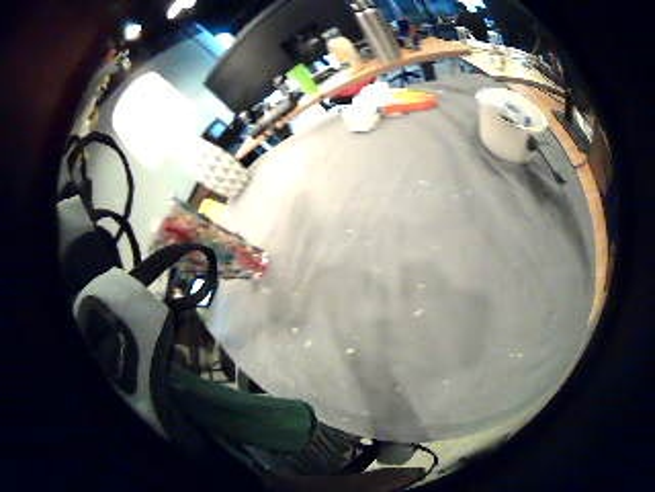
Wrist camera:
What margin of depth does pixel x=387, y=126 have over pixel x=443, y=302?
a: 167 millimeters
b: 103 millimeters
a
